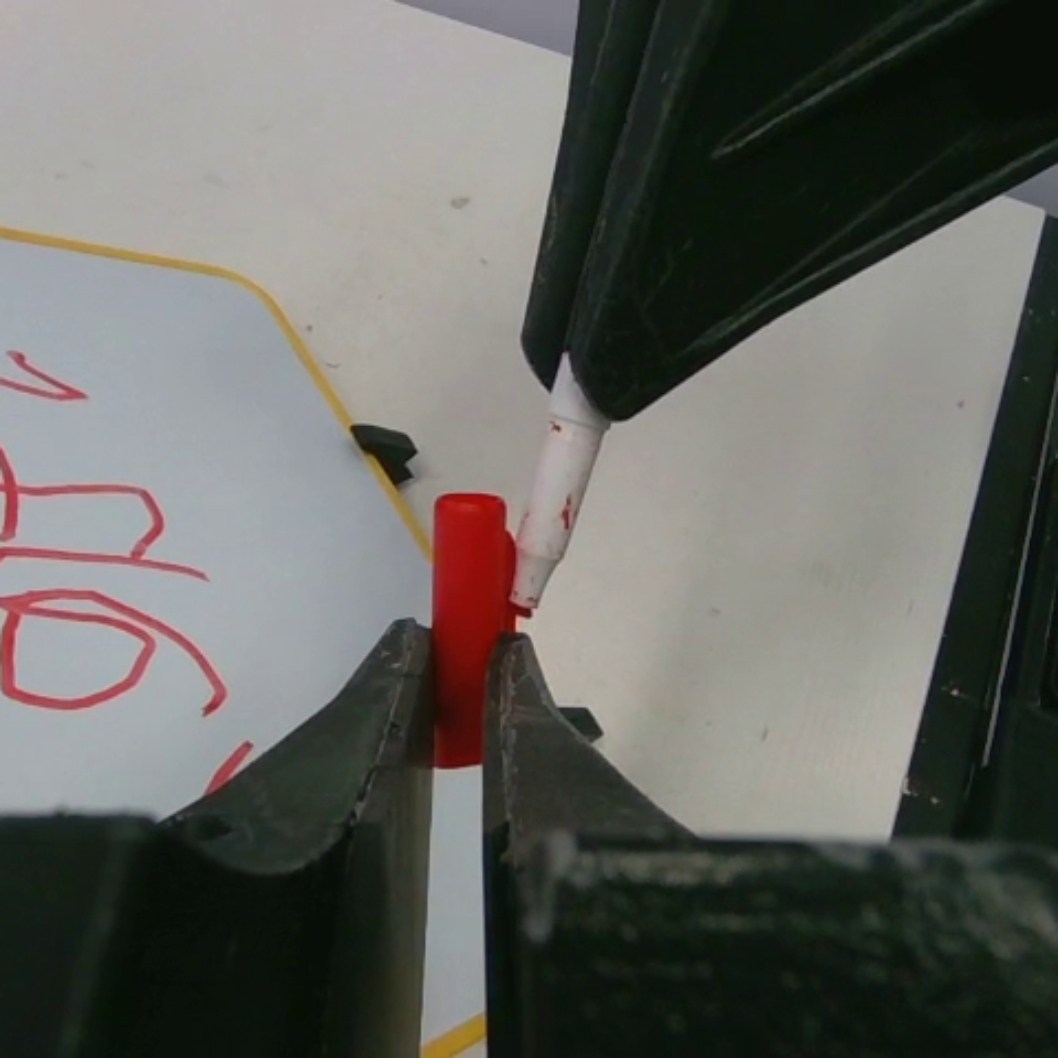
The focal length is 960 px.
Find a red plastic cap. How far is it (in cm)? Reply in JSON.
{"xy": [470, 618], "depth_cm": 14.1}
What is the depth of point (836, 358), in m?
0.51
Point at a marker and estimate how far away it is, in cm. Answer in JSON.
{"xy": [574, 430], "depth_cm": 14.0}
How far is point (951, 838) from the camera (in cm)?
37.2
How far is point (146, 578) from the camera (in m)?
0.30
